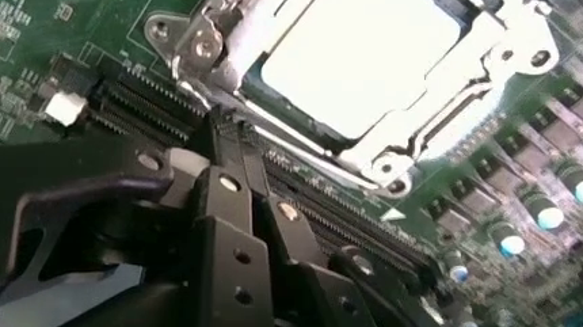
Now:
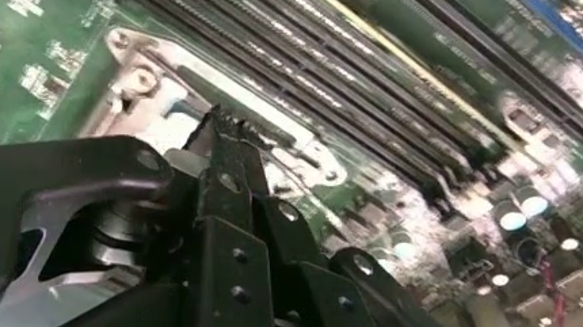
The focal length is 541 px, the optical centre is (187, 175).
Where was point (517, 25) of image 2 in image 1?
out of view
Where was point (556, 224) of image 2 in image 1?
out of view
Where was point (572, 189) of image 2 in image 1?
out of view
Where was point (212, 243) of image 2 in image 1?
on the gripper
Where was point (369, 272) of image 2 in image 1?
on the gripper
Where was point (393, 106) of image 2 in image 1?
out of view
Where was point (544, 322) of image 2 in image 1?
out of view
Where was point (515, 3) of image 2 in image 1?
out of view
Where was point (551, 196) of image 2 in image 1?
out of view
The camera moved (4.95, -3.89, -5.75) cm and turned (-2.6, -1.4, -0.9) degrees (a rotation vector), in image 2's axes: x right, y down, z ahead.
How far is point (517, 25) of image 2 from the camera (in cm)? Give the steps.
Match in image 1: out of view, so can't triangulate
Depth ≈ 16.6 cm
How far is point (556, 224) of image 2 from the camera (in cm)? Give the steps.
Match in image 1: out of view, so can't triangulate
Depth ≈ 21.0 cm
